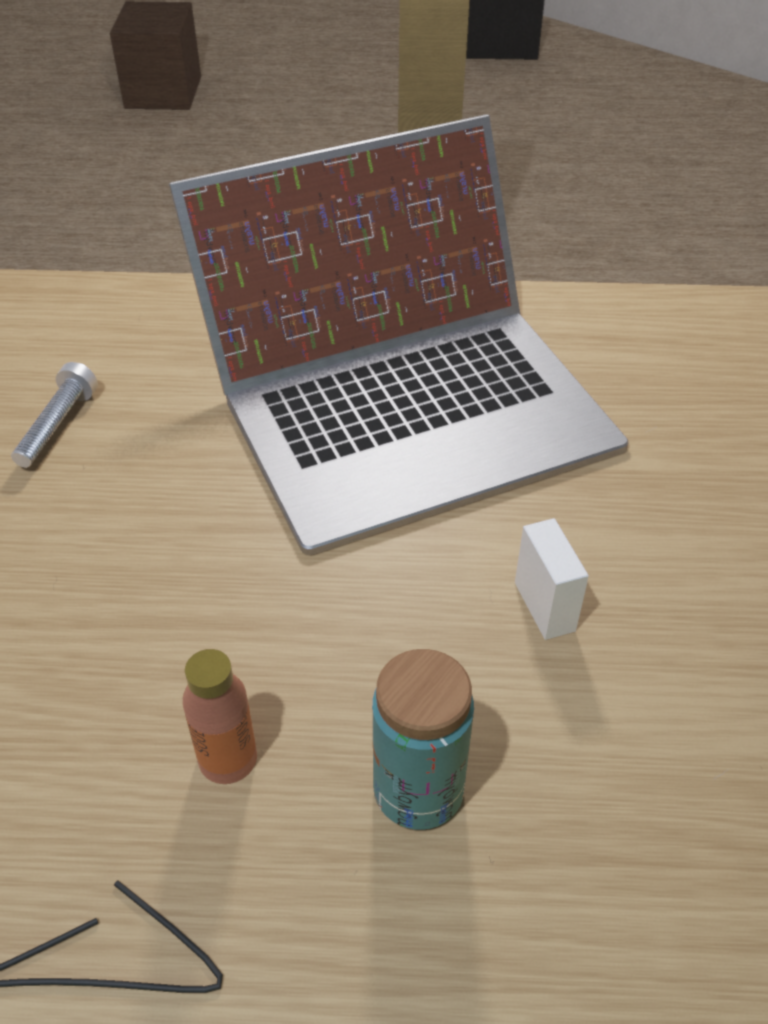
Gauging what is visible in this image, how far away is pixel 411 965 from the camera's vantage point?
65.8cm

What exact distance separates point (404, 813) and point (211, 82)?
333.4 centimetres

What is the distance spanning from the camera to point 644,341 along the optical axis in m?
1.086

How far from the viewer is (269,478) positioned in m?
0.933

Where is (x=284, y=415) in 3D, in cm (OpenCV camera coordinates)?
(-9.5, -9.2, 99.0)

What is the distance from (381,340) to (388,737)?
1.702ft

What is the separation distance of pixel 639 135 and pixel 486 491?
272.9 centimetres

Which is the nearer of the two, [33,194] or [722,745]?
[722,745]

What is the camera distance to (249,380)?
101.5cm

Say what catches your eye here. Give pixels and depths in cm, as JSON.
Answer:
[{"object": "laptop", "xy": [380, 333], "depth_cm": 105.0}, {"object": "box", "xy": [550, 578], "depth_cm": 78.3}]

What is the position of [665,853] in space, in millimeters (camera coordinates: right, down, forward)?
(193, 234, 709)

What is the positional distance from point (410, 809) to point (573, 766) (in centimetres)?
13.5

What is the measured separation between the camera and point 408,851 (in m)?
0.709

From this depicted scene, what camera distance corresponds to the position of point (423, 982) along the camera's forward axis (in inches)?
25.64

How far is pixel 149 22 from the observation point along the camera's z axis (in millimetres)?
3253

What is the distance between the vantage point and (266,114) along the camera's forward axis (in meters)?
3.370

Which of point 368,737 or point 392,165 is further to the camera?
point 392,165
